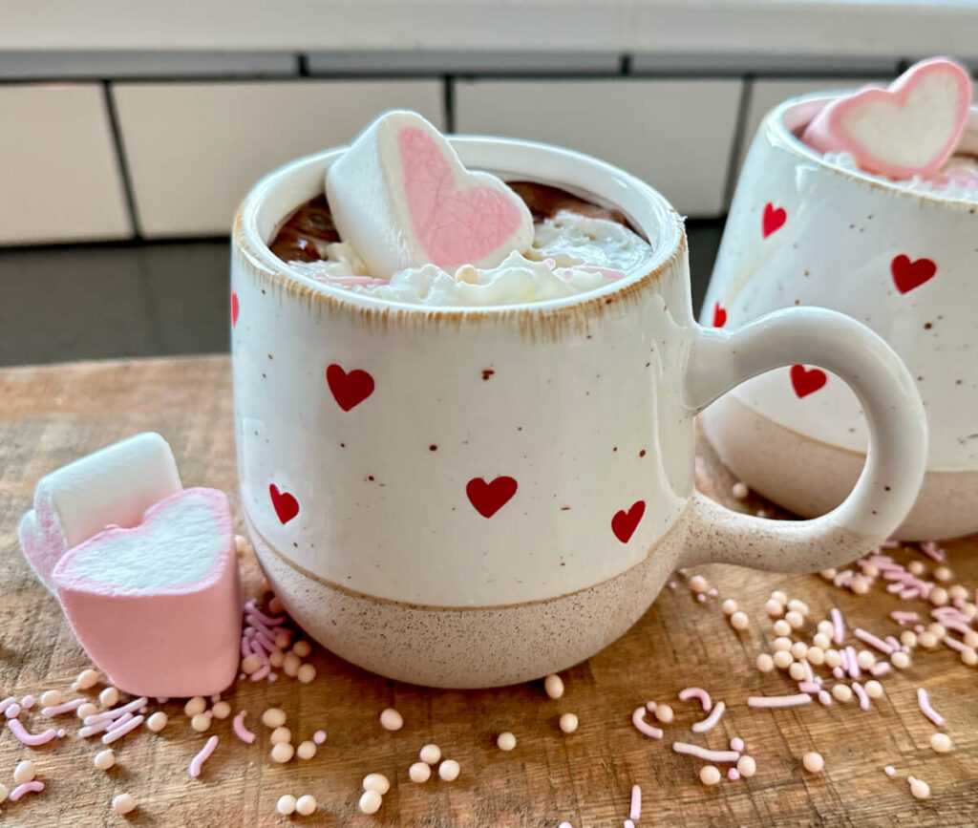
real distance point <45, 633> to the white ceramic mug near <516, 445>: 12.0cm
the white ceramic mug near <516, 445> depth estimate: 25.0cm
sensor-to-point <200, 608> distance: 28.0cm
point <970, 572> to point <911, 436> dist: 8.0cm
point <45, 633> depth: 30.2cm
